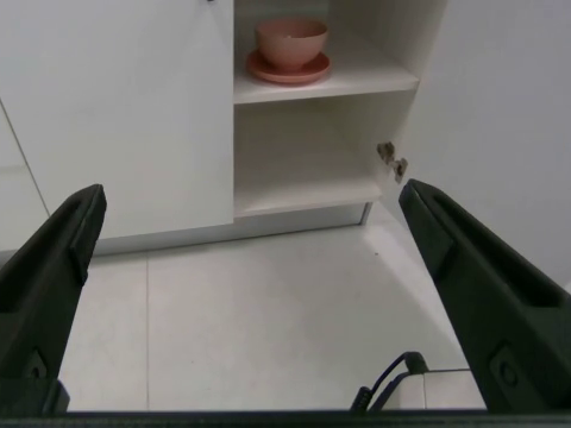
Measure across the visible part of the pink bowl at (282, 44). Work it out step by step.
Real size ≈ 12.6 cm
Edge pixels: (257, 44), (324, 44)
Apparent size = 324 - 257 = 67 px
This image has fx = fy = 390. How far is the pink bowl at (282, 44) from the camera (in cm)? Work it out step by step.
Depth = focal length × real size / apparent size = 390 × 12.6 / 67 = 73.3 cm
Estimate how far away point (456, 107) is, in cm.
67.7
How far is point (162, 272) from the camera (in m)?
0.902
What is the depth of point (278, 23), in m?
0.796
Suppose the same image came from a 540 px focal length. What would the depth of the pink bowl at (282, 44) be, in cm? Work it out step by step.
Depth = focal length × real size / apparent size = 540 × 12.6 / 67 = 101.6 cm
